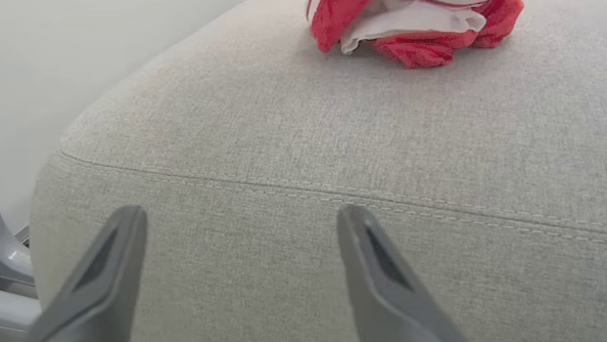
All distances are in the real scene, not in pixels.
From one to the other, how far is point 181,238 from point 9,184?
18.73 inches

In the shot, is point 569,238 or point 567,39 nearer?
point 569,238

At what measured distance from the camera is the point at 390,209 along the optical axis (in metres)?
0.280

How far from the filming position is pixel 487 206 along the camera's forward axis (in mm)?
272

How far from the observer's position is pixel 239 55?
1.400 feet

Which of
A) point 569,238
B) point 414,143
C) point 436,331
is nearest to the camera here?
point 436,331

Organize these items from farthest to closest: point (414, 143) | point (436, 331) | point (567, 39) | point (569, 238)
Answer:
1. point (567, 39)
2. point (414, 143)
3. point (569, 238)
4. point (436, 331)

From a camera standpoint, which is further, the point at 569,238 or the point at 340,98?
the point at 340,98

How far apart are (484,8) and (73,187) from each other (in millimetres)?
324

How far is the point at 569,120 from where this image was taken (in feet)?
1.008

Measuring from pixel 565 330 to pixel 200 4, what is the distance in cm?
109.0

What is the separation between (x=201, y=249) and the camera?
305 millimetres

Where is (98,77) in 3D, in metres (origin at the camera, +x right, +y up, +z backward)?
(-0.346, 0.159, -0.820)

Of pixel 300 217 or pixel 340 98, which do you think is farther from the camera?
pixel 340 98

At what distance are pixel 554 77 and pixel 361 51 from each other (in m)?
0.136

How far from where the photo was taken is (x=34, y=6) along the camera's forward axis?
660 mm

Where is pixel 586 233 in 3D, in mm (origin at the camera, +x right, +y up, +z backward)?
(140, -31, -259)

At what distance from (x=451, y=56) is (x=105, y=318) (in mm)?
338

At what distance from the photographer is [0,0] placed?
1.977ft

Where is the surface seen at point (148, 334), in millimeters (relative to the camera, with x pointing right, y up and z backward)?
(-110, -116, -343)

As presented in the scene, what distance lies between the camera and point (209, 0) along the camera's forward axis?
122.2 centimetres

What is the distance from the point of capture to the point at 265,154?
0.311 meters

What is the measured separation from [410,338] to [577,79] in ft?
1.086
